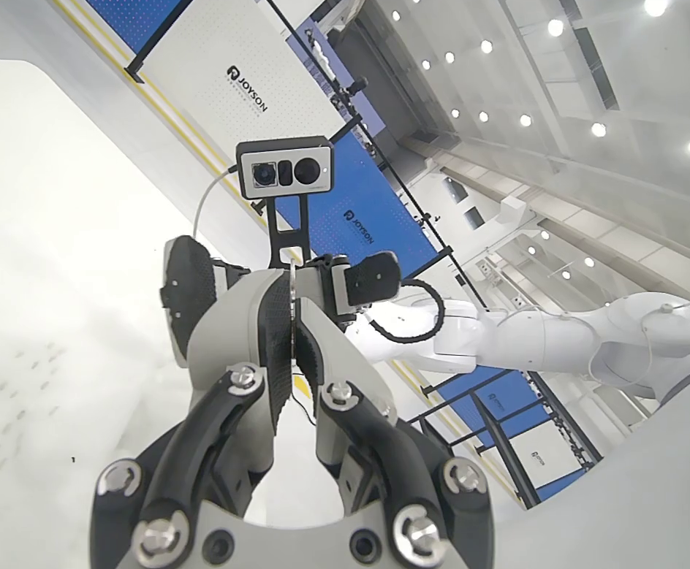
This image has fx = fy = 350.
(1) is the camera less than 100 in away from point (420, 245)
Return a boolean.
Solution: False
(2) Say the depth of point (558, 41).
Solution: Around 472.3 cm.
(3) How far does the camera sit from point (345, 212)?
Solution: That's 319.1 cm.
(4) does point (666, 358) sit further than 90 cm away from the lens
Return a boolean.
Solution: False
